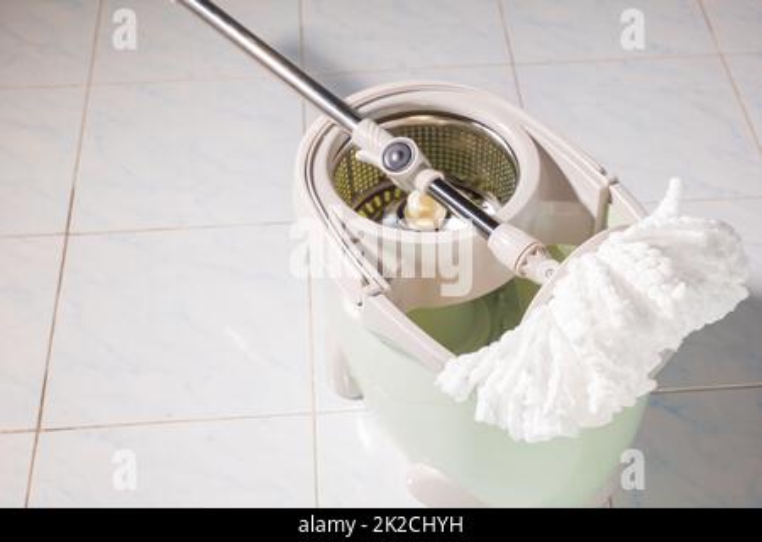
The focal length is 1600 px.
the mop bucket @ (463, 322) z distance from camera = 1.6m
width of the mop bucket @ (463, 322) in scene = 0.3m
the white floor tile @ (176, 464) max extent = 0.3m
